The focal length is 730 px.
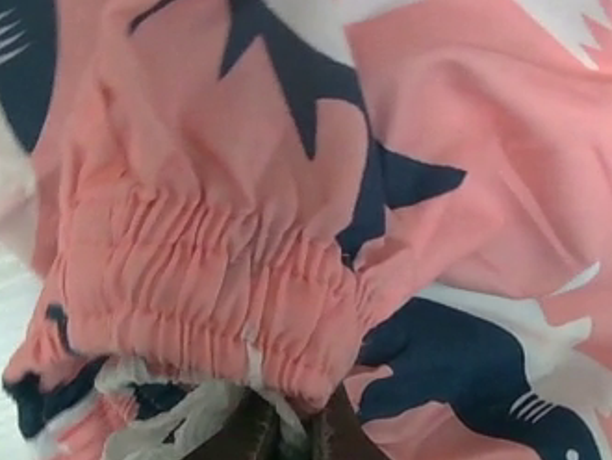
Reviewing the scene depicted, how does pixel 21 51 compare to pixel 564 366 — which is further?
pixel 564 366

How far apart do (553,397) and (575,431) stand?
12 mm

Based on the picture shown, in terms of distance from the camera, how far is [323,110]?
5.89 inches

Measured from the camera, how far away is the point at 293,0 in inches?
5.83

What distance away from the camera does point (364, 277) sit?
0.15 m

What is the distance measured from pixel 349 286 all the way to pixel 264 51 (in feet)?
0.16

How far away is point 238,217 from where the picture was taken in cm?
13.6

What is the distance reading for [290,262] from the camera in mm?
138

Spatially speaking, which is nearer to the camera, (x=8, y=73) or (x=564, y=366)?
(x=8, y=73)

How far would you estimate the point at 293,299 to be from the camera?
0.448ft

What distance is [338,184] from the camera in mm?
148

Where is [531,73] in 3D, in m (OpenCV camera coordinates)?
(0.052, -0.036, 0.171)

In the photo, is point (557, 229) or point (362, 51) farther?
point (557, 229)

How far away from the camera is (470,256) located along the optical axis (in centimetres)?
18.6

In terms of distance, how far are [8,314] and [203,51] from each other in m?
0.08

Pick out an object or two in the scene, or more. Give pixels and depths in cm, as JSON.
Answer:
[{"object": "shorts", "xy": [518, 123], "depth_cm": 17.6}]

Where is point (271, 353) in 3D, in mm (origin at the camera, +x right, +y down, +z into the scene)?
(-6, 23, 132)

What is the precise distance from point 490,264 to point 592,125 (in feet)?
0.14
